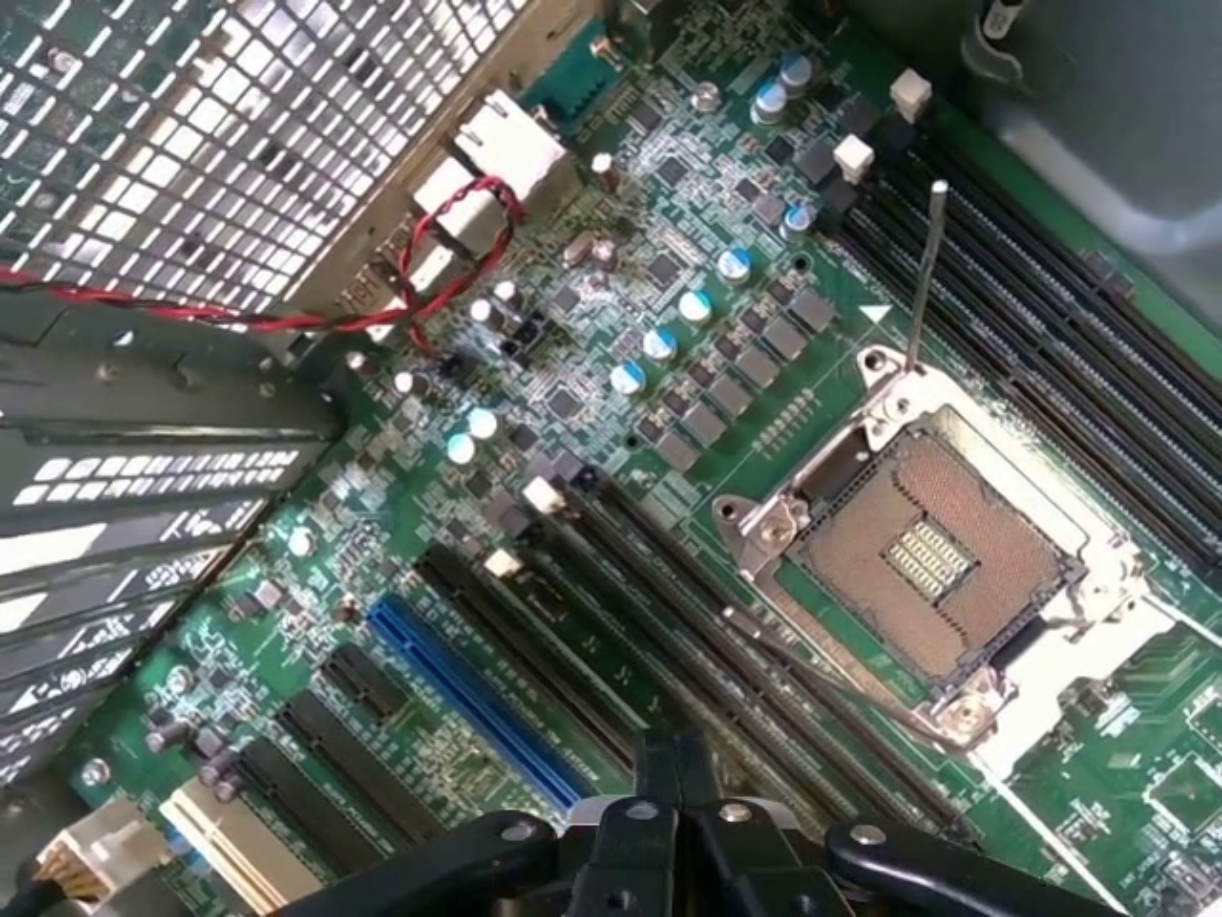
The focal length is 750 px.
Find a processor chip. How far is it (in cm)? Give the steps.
Location: (944, 568)
Edges: (851, 483), (1013, 634)
Span in pixels = √((1013 − 851)² + (634 − 483)²) = 221 px
Real span ≈ 5.9 cm
Distance from the camera = focal length × real span / span in pixels = 750 × 5.9 / 221 = 20.0 cm
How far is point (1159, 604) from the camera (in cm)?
18.2
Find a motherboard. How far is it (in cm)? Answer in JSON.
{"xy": [663, 449], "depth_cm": 20.4}
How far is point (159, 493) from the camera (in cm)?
16.3
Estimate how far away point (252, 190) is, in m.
0.147
